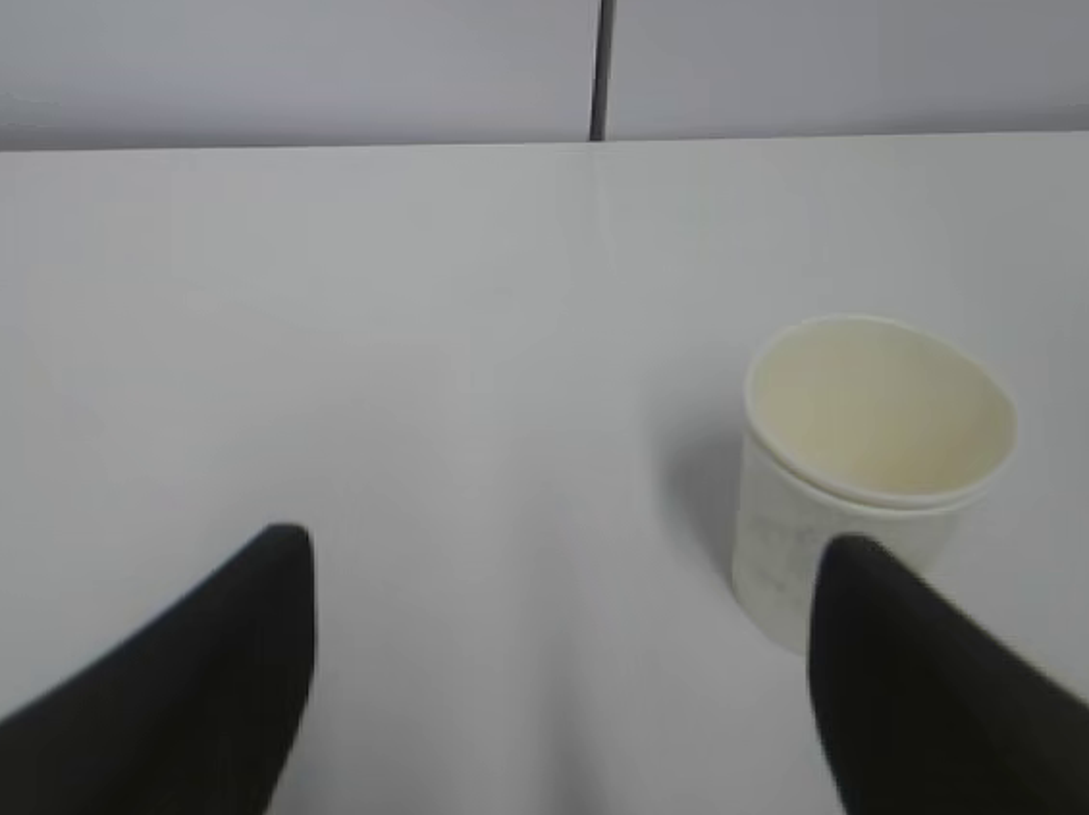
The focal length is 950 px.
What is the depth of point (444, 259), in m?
0.439
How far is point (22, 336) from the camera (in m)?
0.386
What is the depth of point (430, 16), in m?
0.481
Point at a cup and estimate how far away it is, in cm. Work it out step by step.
Location: (883, 432)
Endpoints: (736, 593), (939, 340)
Size in the image = √((939 - 736)² + (593 - 340)²) = 324 px
Real size ≈ 9.9 cm
Depth = focal length · real size / size in the image = 950 · 9.9 / 324 = 29.0 cm
